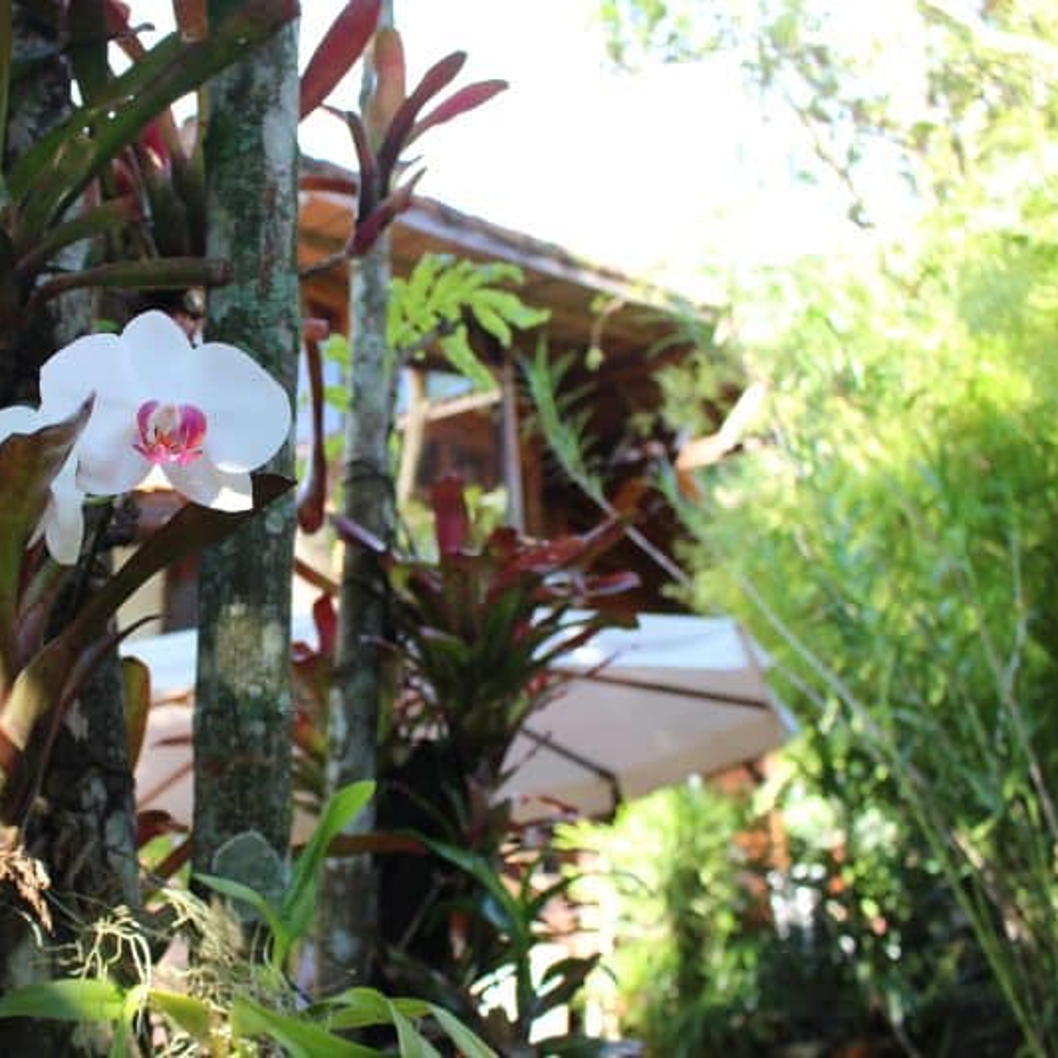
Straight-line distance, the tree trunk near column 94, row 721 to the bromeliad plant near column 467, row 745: 0.6 meters.
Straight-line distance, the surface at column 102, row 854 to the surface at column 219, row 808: 0.1 meters.
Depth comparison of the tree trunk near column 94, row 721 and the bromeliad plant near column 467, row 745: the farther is the bromeliad plant.
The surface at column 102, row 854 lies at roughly 1.1 meters from the camera.
